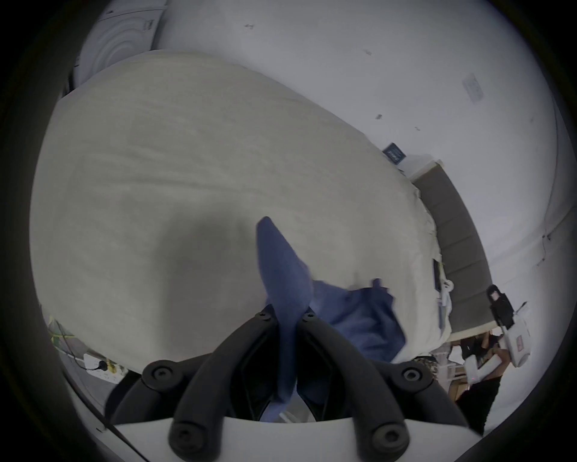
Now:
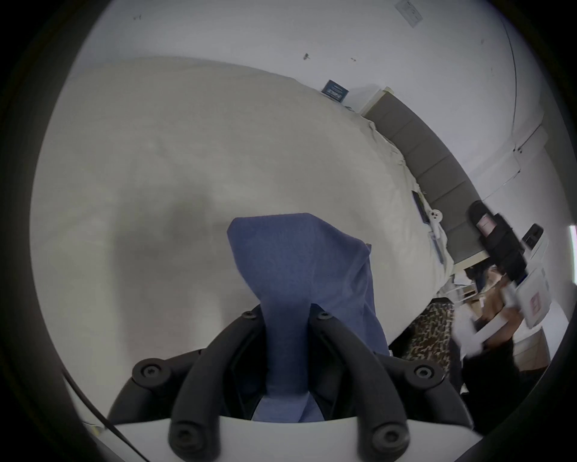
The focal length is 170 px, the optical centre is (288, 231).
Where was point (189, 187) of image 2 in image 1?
[284, 201]
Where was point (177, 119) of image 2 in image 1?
[280, 147]
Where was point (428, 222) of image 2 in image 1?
[439, 289]
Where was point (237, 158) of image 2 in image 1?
[315, 193]
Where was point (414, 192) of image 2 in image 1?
[435, 260]
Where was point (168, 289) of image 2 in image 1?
[257, 255]
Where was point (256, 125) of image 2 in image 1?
[331, 172]
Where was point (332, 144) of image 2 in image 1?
[379, 202]
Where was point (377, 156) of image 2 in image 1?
[412, 221]
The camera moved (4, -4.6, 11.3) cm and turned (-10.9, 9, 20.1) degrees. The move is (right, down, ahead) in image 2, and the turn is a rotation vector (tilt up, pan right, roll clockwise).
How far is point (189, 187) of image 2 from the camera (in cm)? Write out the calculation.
Same point in image 1: (284, 201)
Lens distortion: too large to triangulate
Depth by eye ≈ 18.8 cm
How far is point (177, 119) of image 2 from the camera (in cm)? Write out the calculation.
Same point in image 1: (280, 147)
Lens distortion: too large to triangulate
Depth by eye ≈ 21.8 cm
